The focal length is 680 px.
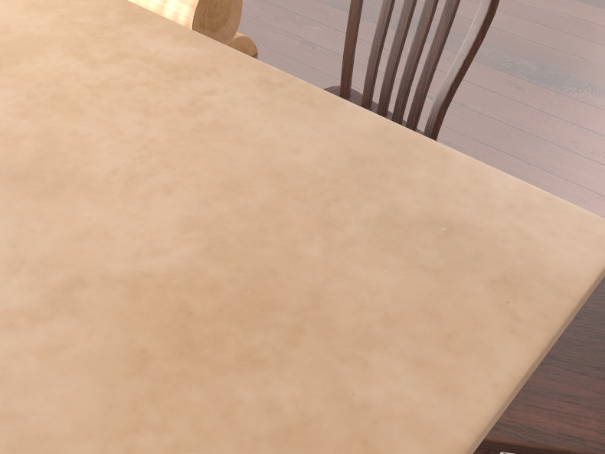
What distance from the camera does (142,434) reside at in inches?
22.6

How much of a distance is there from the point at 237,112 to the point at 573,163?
7.56 ft

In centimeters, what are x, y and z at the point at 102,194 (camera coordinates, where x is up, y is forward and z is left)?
(4, 80, 24)

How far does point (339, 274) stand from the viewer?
28.0 inches

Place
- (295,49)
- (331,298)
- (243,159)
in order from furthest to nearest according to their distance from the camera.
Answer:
(295,49) > (243,159) > (331,298)

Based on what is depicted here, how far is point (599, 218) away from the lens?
0.78 metres

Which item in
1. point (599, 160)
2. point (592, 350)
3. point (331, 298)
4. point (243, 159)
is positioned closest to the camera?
point (331, 298)

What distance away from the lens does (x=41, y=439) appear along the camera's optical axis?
1.86 feet

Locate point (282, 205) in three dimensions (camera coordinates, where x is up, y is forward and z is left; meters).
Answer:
(0.02, 0.79, 0.02)

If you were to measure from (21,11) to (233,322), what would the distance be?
0.77m

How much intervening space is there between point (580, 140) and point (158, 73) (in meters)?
2.46

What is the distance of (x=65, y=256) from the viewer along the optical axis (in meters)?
0.72

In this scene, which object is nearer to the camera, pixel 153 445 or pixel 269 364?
pixel 153 445

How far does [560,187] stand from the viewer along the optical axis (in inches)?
109

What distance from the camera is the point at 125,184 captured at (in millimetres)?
813

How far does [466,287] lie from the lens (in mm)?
699

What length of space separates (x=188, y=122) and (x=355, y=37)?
0.80 meters

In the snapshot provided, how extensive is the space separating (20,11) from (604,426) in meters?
1.15

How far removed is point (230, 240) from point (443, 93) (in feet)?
2.77

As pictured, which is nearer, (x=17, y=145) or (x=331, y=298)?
(x=331, y=298)

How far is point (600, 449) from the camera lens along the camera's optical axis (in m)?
1.01

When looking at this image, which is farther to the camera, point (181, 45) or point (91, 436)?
point (181, 45)

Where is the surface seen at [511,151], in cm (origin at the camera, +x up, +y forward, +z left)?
(32, 294, -89)
